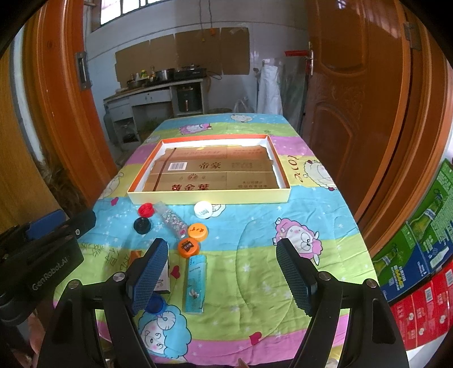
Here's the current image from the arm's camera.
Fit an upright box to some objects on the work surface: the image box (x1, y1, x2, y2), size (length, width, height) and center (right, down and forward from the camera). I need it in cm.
clear tube with beads: [153, 202, 188, 239]; [8.1, 2.2, 1.7]; [-9.3, 5.7, 27.1] cm

